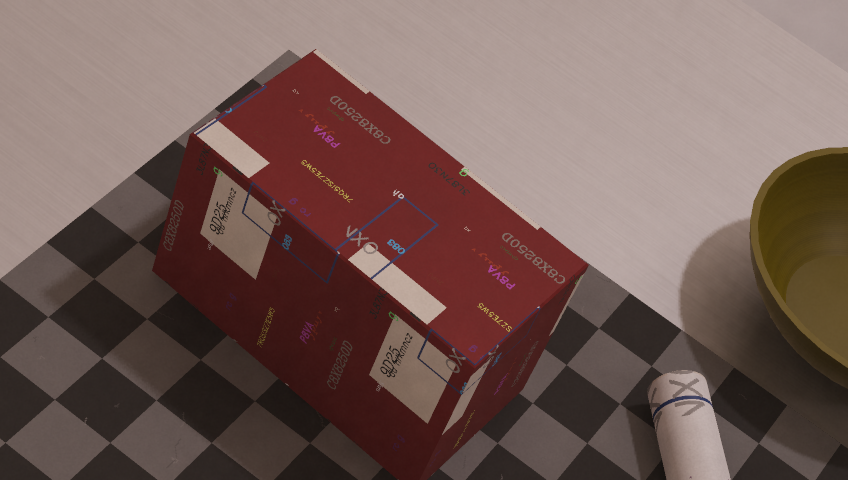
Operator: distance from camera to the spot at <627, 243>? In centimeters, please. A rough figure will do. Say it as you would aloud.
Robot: Seventy-seven centimetres.
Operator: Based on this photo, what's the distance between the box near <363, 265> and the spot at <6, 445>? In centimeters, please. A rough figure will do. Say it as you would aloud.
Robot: Thirteen centimetres.
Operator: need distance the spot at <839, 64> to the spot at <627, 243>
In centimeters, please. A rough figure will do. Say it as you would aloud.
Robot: One hundred twenty-two centimetres.
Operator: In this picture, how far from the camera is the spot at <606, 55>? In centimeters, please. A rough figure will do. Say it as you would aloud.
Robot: Eighty-three centimetres.
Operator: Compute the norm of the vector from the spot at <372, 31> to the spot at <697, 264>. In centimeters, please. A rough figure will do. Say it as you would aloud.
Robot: Sixteen centimetres.
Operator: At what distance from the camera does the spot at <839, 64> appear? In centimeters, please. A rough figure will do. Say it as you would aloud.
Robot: One hundred ninety-three centimetres.
